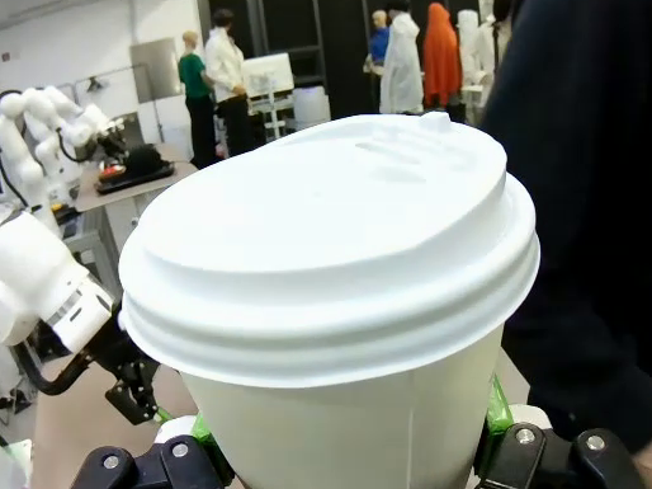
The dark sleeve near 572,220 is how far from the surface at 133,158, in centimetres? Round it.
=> approx 208 centimetres
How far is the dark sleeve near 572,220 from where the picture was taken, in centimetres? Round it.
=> Around 33 centimetres.
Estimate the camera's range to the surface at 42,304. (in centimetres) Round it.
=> The depth is 48 centimetres.
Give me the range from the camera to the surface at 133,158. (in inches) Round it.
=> That's 80 inches.
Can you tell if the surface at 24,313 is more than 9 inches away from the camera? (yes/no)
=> Yes
